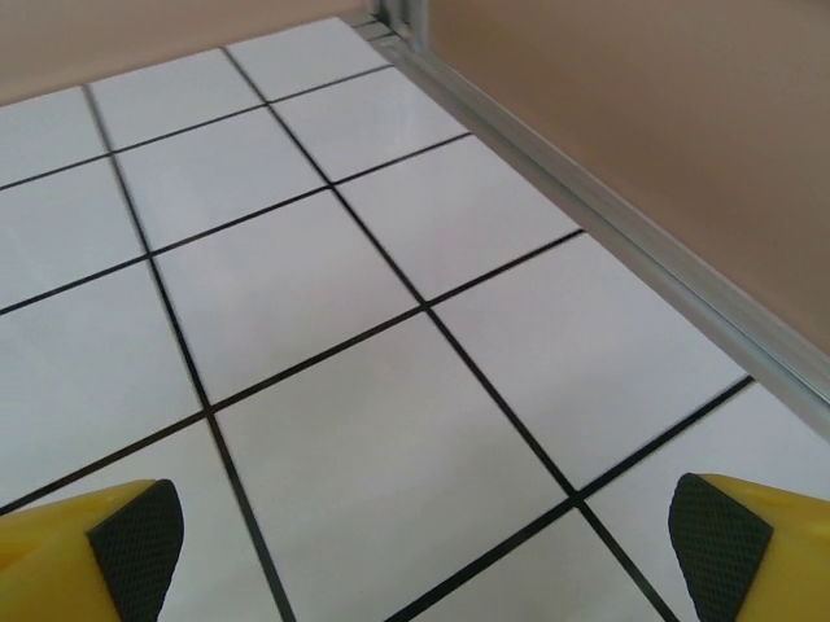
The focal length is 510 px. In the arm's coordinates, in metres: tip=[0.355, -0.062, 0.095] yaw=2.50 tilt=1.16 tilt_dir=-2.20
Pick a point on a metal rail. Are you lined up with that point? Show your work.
Metal rail: at (610, 220)
Going straight down, the gripper lands at: (435, 602)
Offset right in the image ≈ 0.095 m
Offset up in the image ≈ 0.172 m
Image right, in the arm's axes = (cos(yaw), sin(yaw)) = (cos(2.50), sin(2.50)) = (-0.801, 0.598)
Image up, in the arm's axes = (-sin(yaw), cos(yaw)) = (-0.598, -0.801)
Move = offset right · image right + offset up · image up = 0.095 · (-0.801, 0.598) + 0.172 · (-0.598, -0.801) = (-0.179, -0.081) m
Target = tip + move = (0.355, -0.062) + (-0.179, -0.081) = (0.176, -0.143) m
Length of the move = √((-0.179)² + (-0.081)²) = 0.196 m
Lined up (within 0.02 m)? 0.196 ≥ 0.02, so no
